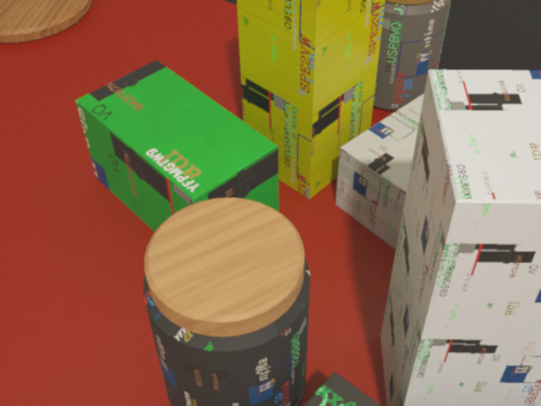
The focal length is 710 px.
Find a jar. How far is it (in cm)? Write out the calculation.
Location: (229, 304)
Edge pixels: (144, 301), (308, 301)
Apparent size = 308 - 144 = 164 px
Real size ≈ 7.6 cm
Depth = focal length * real size / apparent size = 710 * 7.6 / 164 = 32.9 cm
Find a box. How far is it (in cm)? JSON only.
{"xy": [173, 146], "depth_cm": 44.1}
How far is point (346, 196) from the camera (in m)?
0.492
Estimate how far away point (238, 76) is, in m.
0.616
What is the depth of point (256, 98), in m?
0.488
